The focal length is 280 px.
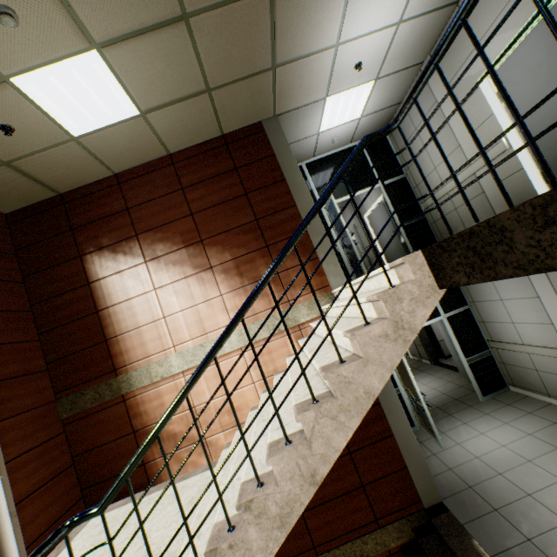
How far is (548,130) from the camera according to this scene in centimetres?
117

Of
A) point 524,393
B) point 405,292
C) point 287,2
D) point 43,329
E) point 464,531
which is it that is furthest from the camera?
point 524,393

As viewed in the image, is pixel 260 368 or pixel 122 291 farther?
pixel 122 291

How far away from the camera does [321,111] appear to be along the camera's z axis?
5.41m

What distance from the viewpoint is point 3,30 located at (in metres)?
2.56

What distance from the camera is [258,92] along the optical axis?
14.4ft

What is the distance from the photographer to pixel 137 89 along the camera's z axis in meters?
3.58

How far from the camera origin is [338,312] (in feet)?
11.3

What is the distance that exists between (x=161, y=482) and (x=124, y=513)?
1.90ft

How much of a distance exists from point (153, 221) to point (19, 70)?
2302 millimetres

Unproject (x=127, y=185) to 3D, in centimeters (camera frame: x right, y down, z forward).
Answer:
(-265, -162, 488)

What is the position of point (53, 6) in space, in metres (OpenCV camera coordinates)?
(-2.05, -2.48, 2.54)

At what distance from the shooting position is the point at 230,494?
7.25 ft

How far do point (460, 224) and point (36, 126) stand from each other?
7323mm

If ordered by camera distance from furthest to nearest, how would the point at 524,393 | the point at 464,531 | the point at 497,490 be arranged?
the point at 524,393, the point at 497,490, the point at 464,531

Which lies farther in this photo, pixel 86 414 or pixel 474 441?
pixel 474 441

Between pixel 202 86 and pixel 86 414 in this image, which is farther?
pixel 86 414

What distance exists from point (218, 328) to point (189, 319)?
1.63ft

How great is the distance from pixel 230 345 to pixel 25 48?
4.15 metres

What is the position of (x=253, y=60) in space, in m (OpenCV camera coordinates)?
(-0.34, -2.99, 3.81)

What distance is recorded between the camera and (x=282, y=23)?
3.48 meters

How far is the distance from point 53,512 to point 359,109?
27.6 feet

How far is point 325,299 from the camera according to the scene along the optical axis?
15.0 feet
